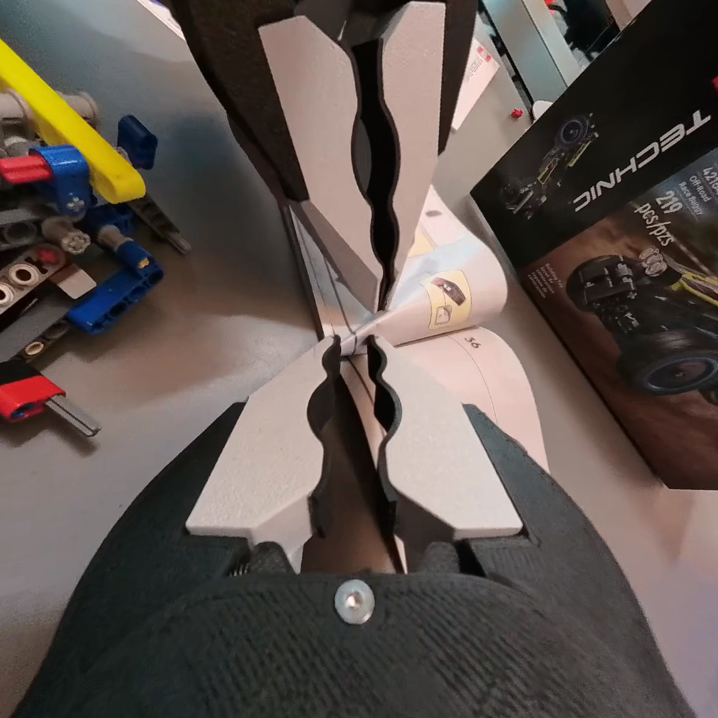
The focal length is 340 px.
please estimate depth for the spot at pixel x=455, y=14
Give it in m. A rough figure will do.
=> I'd say 0.11 metres.
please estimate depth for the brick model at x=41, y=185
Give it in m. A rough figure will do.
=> I'd say 0.08 metres.
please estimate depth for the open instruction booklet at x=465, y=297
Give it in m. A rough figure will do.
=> I'd say 0.18 metres.
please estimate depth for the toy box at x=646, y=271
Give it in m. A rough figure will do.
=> I'd say 0.19 metres.
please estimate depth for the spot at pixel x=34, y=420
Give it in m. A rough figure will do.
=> I'd say 0.11 metres.
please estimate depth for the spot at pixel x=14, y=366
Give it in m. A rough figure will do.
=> I'd say 0.10 metres.
